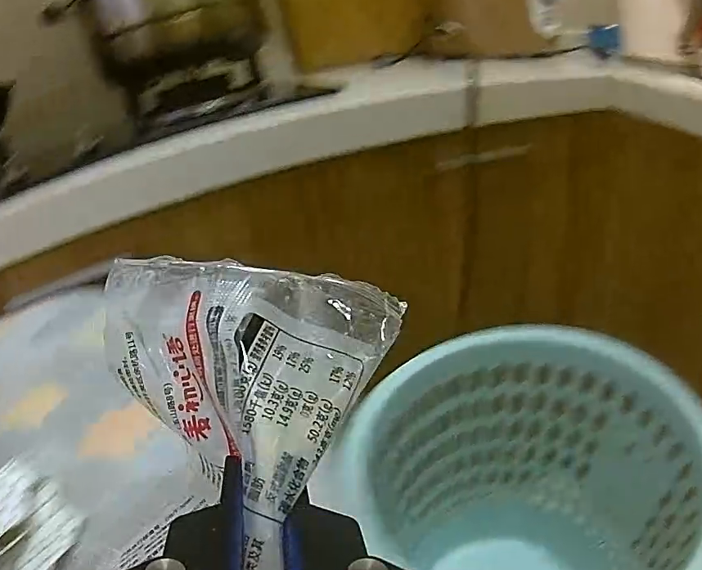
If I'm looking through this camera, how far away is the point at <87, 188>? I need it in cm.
About 43.7 cm from the camera.
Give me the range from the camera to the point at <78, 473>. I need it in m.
The camera is 0.249 m from the point at <78, 473>.
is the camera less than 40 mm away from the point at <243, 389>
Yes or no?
no
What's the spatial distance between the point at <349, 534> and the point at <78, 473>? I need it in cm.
23.5 cm or so.
